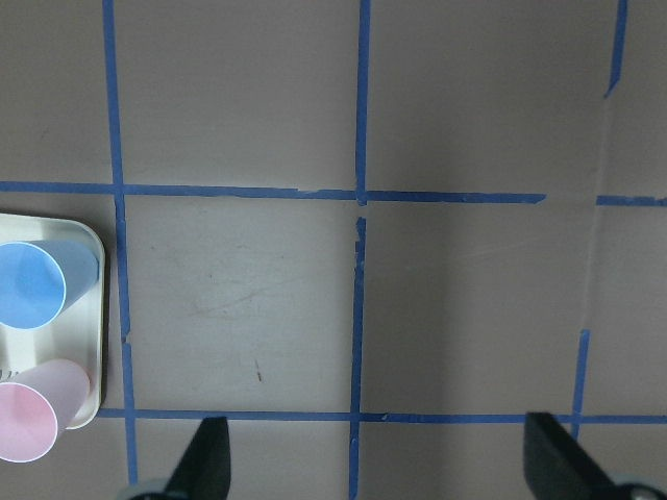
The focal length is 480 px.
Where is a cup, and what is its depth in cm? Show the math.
Position in the image: (26, 434)
Edge pixels: (44, 363), (44, 454)
Size in the image = 454 - 363 = 91 px
True size ≈ 8.6 cm
Depth = focal length · true size / size in the image = 480 · 8.6 / 91 = 45.4 cm
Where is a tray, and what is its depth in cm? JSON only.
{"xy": [73, 338], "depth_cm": 50.0}
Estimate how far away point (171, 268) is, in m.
0.493
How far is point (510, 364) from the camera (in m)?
0.517
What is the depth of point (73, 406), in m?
0.464
